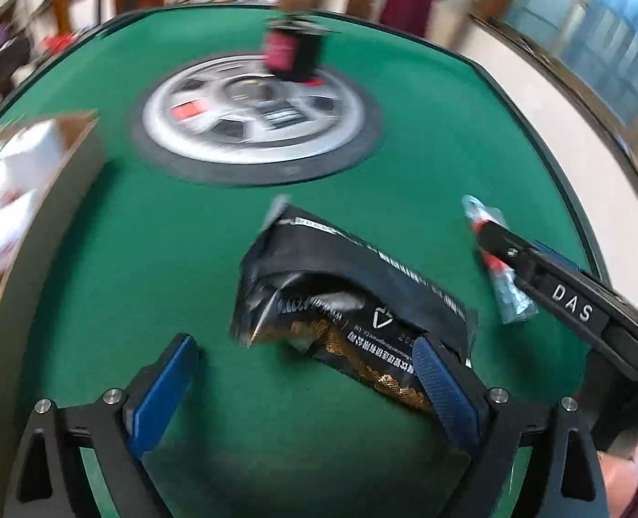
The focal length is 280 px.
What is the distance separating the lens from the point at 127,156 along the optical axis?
15.8cm

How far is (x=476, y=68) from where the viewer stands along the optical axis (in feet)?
1.45

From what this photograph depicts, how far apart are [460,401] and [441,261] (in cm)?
11.2

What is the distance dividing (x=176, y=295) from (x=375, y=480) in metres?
0.13

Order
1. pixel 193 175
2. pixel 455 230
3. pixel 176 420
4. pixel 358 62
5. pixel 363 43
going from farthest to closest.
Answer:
pixel 363 43 > pixel 358 62 > pixel 455 230 > pixel 193 175 > pixel 176 420

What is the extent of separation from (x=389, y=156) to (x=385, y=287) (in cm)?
13.3

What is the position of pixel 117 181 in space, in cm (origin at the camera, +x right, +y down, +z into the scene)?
(-13.3, -5.2, 14.7)

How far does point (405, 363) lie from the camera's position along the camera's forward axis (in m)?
0.11

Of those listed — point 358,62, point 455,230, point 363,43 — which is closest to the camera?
point 455,230

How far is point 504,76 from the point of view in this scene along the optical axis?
1038mm

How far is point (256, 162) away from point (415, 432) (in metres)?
0.18

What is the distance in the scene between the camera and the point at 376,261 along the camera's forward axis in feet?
0.39

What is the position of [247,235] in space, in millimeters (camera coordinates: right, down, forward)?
(-38, -13, 148)

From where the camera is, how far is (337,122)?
0.692 ft

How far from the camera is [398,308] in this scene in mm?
110

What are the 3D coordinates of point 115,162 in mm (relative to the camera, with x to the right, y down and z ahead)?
(-143, -69, 153)

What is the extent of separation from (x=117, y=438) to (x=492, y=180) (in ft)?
1.02

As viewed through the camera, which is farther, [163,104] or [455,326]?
[163,104]

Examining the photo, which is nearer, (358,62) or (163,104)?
(163,104)

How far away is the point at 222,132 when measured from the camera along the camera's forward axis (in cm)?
18.0

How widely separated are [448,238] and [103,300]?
21.2 cm

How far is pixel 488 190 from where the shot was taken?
0.22 metres

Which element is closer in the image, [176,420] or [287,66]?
[176,420]
